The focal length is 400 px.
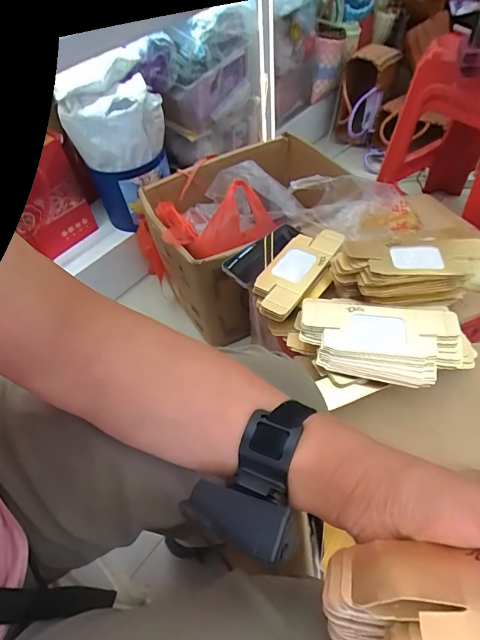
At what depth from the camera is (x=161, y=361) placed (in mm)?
296

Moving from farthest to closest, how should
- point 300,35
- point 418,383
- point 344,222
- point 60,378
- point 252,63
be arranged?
point 300,35
point 252,63
point 344,222
point 418,383
point 60,378

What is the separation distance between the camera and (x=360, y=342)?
52.2cm

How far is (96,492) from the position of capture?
0.350 meters

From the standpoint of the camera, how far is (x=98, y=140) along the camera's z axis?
2.950ft

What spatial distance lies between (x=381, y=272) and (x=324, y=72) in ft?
4.274

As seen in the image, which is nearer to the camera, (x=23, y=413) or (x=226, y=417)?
(x=226, y=417)

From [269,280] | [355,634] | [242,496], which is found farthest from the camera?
[269,280]

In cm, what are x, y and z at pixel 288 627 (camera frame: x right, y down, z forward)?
(3.1, 19.7, 25.3)

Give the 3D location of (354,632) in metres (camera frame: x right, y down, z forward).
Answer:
(0.058, 0.158, 0.201)

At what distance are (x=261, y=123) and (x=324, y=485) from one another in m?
1.258

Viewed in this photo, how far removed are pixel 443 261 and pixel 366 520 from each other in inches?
18.08

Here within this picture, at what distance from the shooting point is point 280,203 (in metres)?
0.833

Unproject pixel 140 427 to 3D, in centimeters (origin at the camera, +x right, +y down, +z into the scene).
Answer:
(-7.5, 8.2, 30.1)

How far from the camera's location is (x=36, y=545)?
0.360 metres

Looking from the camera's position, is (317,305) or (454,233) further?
(454,233)

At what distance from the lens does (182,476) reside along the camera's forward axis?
33.7cm

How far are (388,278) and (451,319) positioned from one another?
100 millimetres

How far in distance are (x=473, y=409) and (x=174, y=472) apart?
0.396 m

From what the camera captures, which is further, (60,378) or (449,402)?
(449,402)

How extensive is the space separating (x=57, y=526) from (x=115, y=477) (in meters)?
0.078

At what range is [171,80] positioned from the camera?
38.46 inches

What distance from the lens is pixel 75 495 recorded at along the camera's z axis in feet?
1.159
